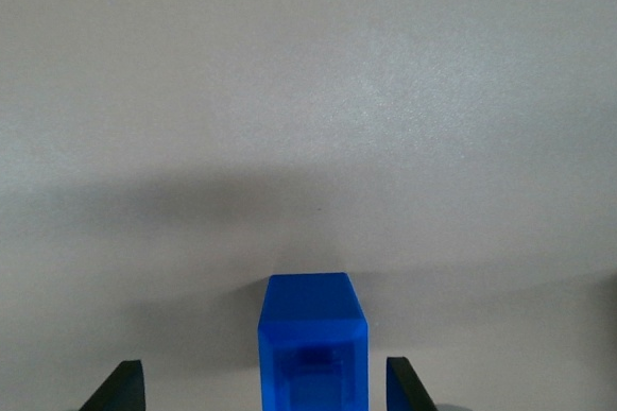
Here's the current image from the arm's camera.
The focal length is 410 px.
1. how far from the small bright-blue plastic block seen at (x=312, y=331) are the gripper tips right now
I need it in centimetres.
roughly 2.5 centimetres
